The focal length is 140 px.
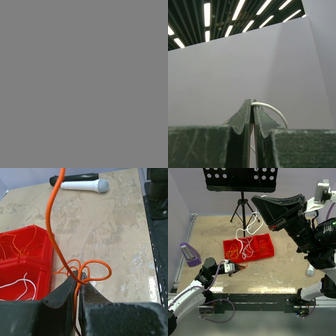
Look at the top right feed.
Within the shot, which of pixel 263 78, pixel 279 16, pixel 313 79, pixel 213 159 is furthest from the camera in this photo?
pixel 279 16

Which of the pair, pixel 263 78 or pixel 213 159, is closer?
pixel 213 159

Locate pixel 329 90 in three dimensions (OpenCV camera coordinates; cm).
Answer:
(51.8, 4.1, 91.2)

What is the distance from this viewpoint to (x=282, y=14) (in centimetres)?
406.8

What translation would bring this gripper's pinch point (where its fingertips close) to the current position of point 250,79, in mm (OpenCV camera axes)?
(-7, -42, 623)

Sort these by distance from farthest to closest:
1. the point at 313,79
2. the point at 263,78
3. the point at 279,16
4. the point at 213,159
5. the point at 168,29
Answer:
the point at 279,16 → the point at 168,29 → the point at 313,79 → the point at 263,78 → the point at 213,159

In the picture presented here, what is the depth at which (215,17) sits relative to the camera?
3.013 meters

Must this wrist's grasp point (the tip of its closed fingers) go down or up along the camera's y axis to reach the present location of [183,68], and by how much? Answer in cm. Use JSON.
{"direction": "up", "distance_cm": 9.7}

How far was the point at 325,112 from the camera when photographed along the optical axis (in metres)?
0.947

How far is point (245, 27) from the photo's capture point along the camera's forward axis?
4018 mm

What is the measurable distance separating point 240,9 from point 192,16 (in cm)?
110.7

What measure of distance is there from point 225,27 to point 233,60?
3139mm

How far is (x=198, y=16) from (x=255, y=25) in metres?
1.756

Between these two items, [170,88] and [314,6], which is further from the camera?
[314,6]

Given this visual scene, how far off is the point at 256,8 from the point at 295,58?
3.026m

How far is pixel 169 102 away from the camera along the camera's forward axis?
0.655 metres

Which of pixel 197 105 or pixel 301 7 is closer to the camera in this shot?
pixel 197 105

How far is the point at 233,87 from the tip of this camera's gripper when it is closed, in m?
0.604

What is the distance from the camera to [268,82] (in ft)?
2.644

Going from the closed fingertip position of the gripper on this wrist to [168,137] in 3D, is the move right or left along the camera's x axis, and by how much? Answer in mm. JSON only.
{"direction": "left", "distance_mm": 20}

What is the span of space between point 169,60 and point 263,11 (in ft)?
11.943

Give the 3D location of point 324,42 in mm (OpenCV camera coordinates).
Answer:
(438, -254, 827)

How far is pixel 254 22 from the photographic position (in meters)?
4.015

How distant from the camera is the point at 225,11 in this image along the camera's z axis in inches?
119.42

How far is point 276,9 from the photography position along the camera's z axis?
3.713m

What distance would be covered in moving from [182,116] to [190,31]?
3.079m

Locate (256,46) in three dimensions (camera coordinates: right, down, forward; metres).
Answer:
(0.023, -0.208, 0.773)
